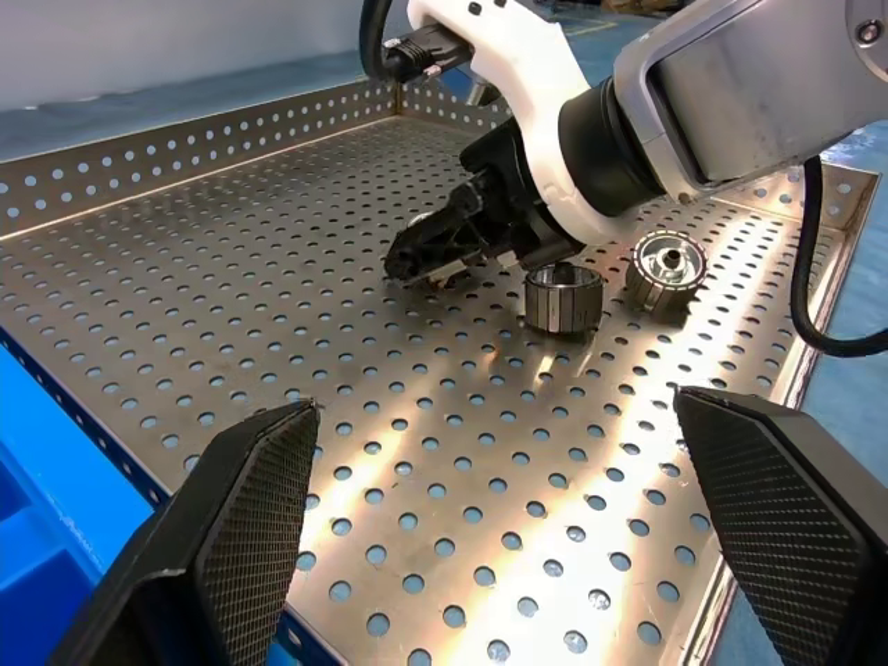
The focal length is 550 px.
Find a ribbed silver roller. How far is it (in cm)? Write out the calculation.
Location: (668, 269)
Edges: (648, 311), (681, 233)
Span in pixels = sqrt((681 - 648)**2 + (311 - 233)**2) = 85 px
Actual span ~ 4.5 cm
Depth = focal length * actual span / span in pixels = 550 * 4.5 / 85 = 29.1 cm
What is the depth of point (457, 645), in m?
0.163
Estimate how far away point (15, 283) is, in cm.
29.4
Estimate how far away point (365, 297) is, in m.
0.298
